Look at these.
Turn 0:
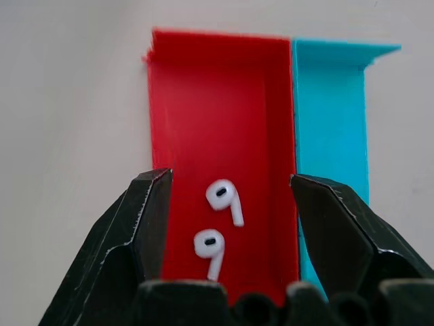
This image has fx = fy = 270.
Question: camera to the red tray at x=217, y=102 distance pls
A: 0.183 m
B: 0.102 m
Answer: A

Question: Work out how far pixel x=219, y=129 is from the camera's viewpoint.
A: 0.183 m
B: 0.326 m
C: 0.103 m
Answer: A

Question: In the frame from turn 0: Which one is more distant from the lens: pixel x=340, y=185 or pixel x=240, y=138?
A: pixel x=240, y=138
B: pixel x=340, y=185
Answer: A

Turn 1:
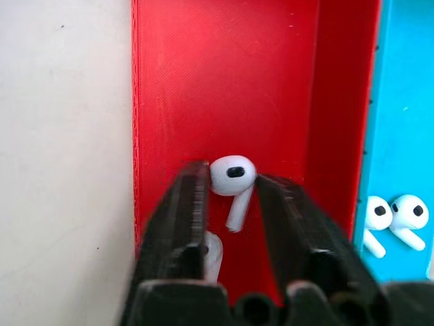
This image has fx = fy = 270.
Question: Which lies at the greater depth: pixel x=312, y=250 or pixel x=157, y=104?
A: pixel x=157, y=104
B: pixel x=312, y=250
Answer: A

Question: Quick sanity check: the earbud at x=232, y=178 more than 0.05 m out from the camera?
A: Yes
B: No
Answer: A

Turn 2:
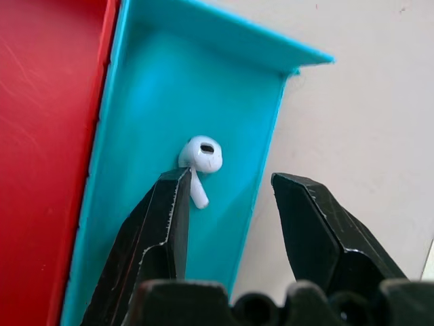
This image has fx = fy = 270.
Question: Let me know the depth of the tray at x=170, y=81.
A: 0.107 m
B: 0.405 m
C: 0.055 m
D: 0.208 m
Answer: A

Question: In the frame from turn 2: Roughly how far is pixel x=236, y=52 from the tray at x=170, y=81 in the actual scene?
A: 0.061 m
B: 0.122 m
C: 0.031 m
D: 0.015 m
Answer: C

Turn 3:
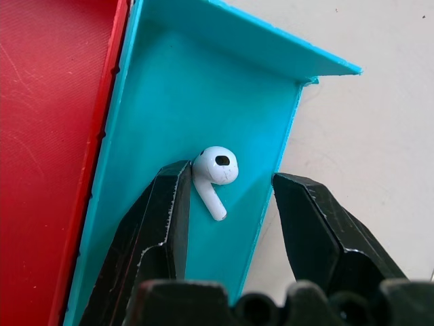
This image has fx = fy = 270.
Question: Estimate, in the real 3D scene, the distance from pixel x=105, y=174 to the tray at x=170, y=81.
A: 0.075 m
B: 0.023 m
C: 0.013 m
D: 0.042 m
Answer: D

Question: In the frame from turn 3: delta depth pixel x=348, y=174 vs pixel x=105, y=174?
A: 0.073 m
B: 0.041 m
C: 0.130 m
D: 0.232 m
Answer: B

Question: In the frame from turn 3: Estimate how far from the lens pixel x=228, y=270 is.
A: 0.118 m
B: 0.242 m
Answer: A

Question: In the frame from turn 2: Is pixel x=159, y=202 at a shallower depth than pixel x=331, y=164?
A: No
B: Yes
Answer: B

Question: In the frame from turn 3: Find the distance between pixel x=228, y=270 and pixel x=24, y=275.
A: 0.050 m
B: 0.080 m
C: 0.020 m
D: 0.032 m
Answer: B

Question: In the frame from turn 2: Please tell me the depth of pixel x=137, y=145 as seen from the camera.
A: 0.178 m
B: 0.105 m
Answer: B

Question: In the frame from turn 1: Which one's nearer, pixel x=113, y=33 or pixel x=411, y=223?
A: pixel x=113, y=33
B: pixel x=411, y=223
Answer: A

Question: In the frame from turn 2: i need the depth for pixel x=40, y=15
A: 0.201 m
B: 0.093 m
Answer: B

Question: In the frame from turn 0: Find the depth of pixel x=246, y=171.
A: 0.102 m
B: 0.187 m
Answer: B

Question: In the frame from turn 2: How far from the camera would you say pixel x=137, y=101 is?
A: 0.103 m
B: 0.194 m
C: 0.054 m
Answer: A

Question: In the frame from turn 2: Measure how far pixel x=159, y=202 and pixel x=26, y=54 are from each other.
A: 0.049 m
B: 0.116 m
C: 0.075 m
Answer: C

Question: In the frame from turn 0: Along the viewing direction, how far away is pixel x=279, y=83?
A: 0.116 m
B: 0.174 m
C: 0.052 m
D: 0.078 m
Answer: B

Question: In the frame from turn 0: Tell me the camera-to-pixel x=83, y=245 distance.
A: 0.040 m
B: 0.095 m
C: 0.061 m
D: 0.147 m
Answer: C

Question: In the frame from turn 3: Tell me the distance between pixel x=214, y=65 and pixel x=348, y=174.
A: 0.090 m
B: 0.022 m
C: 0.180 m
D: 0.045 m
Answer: A

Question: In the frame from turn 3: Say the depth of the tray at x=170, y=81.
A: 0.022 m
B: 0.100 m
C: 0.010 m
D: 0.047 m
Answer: B

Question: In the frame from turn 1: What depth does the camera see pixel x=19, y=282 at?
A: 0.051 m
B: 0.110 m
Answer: B

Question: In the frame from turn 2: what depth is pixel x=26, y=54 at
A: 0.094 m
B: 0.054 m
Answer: A

